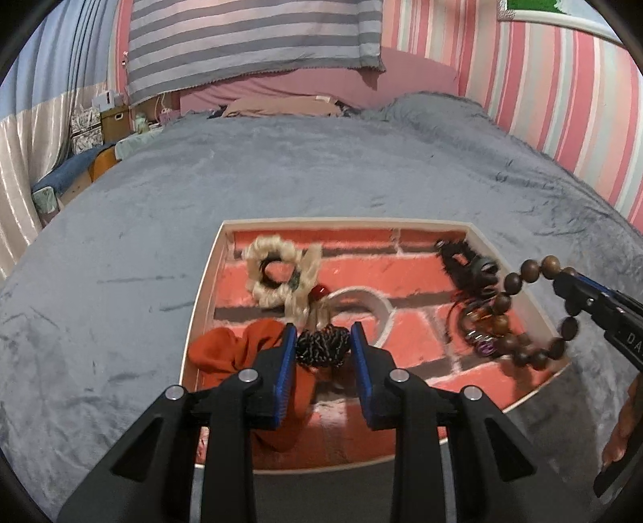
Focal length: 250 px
| the grey plush blanket at (x=281, y=169) minus the brick-lined tray at (x=209, y=282) depth | 27.3 centimeters. |
| d(the brick-lined tray at (x=209, y=282), the grey plush blanket at (x=281, y=169)) | 34.5 centimeters. |
| viewer distance to the black beaded scrunchie at (x=322, y=348) | 11.6 centimeters. |
| depth reading for pixel (x=277, y=94) | 129.0 centimeters. |
| pixel (x=499, y=226) observed depth | 39.6 centimeters. |
| distance from camera to pixel (x=481, y=80) | 111.2 centimeters. |
| pixel (x=304, y=163) distance from viewpoint | 51.3 centimeters. |
